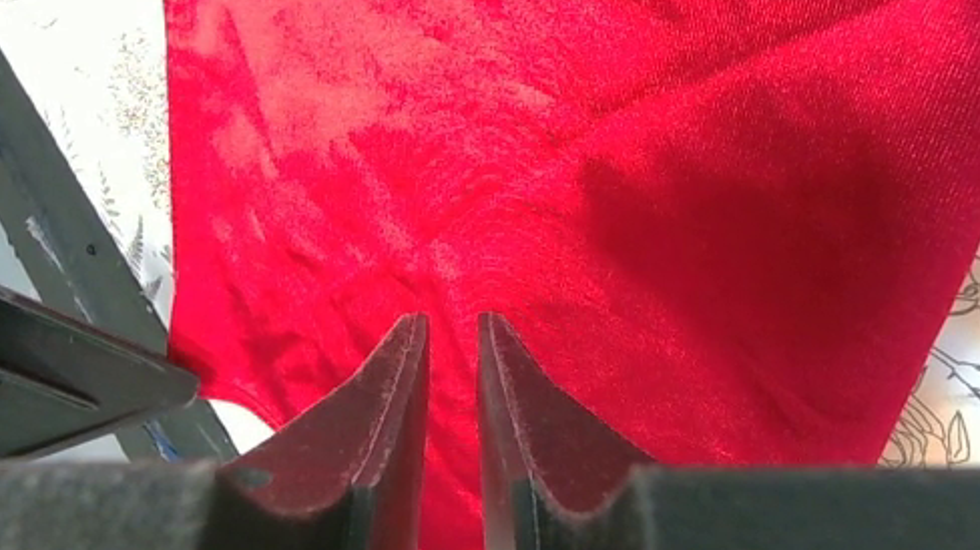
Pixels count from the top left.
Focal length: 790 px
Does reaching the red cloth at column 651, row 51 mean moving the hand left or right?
The red cloth lies to the gripper's right.
